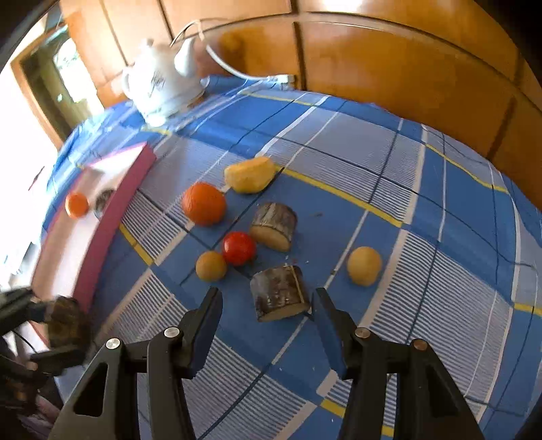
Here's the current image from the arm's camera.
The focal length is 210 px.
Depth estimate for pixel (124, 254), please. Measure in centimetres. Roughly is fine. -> Pixel (124, 254) sits about 19 cm away.
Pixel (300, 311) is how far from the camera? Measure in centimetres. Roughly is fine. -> Roughly 13 cm.
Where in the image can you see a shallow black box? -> I can't tell, because I don't see any shallow black box.
